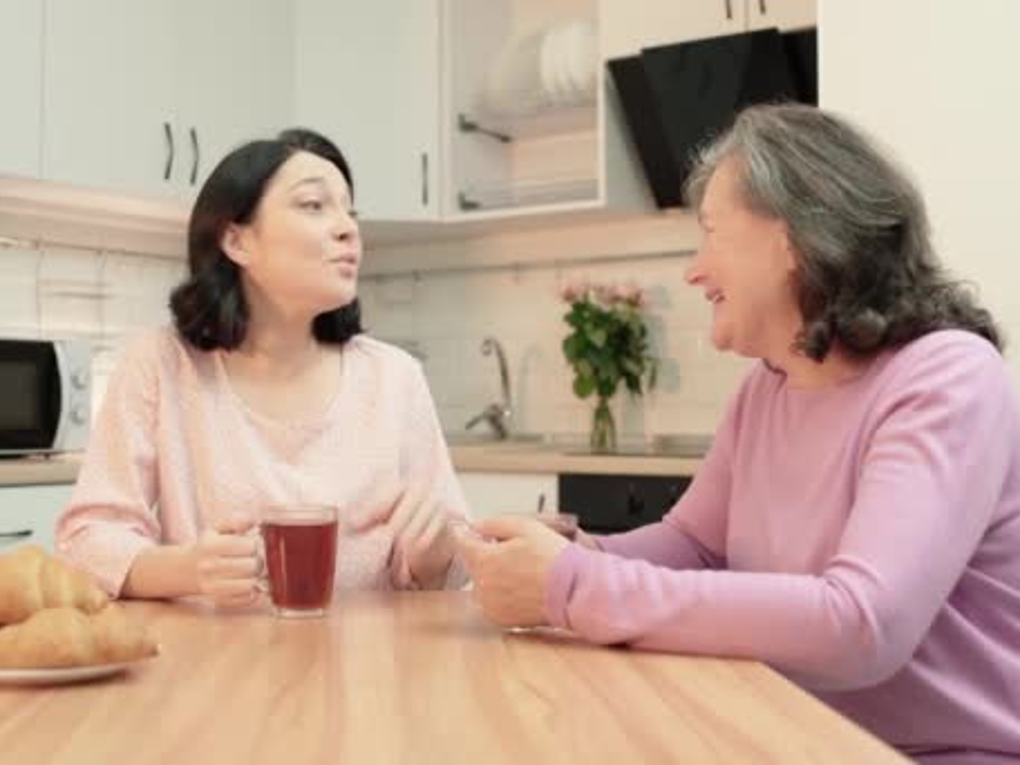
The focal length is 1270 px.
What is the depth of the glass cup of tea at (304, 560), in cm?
127.3
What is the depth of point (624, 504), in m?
2.959
